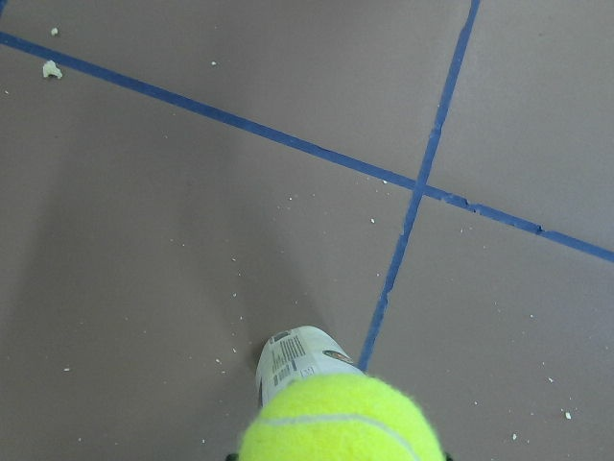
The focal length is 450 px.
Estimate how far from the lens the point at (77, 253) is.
Close to 38.1 cm.

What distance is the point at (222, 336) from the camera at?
39.2 cm.

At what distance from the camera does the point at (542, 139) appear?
About 44.3 cm from the camera.

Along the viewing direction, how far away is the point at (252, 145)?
That's 40.3 cm.

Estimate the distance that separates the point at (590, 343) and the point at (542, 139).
My estimate is 20.8 cm.

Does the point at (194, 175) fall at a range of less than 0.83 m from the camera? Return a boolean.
True

